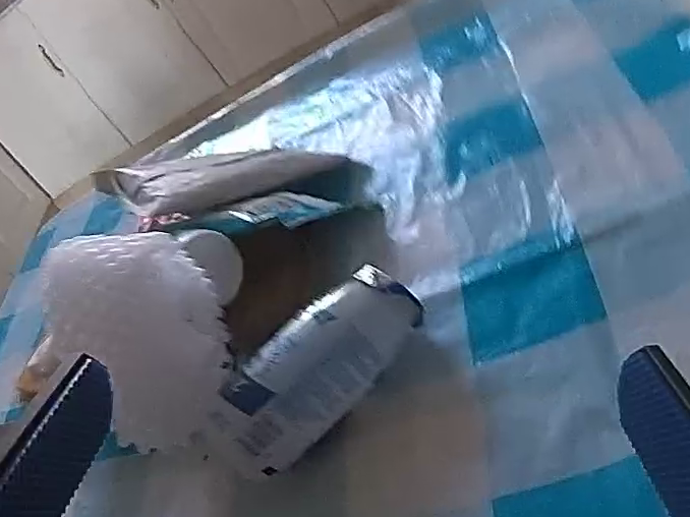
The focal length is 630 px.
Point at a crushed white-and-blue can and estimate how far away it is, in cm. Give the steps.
Location: (327, 374)
Edge pixels: (273, 335), (348, 414)
Apparent span = √((348 − 273)² + (414 − 335)²) = 109 px
Physical span ≈ 4.2 cm
Depth = focal length × physical span ÷ apparent span = 630 × 4.2 ÷ 109 = 24.3 cm
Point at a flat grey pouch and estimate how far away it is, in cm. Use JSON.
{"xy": [225, 180], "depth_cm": 32.9}
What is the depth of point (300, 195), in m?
0.329
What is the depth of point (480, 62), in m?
0.390
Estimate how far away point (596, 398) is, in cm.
19.5
